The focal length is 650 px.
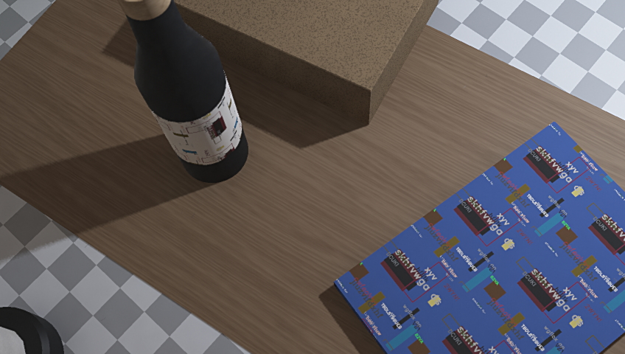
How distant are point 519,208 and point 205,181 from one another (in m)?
0.263

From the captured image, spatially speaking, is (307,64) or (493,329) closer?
(493,329)

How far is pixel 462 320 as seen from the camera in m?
0.498

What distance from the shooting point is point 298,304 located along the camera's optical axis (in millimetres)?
523

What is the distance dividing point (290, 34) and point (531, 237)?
0.843 ft

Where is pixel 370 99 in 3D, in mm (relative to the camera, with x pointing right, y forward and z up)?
(47, 537, 63)

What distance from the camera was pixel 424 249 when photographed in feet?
1.708

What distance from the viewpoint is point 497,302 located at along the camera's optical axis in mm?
502

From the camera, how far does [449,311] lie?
50.1cm

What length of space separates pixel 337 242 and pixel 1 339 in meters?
0.259

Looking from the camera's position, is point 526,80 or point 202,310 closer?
point 202,310

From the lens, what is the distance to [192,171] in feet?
1.806

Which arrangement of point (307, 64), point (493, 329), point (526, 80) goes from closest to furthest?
point (493, 329), point (307, 64), point (526, 80)

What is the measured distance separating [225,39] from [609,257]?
366 millimetres

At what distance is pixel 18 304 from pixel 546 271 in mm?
425

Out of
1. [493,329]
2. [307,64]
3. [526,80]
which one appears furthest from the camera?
[526,80]

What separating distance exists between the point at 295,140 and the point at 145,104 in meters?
0.143

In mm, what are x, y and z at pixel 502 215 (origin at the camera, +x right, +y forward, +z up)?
(153, 528, -31)

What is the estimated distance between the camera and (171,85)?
0.425 metres

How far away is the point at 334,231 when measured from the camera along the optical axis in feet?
1.786

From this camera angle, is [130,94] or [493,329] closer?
[493,329]

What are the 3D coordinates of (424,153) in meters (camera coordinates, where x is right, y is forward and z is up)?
(0.097, 0.567, 0.021)

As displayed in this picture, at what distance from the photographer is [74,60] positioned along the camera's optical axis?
621 millimetres
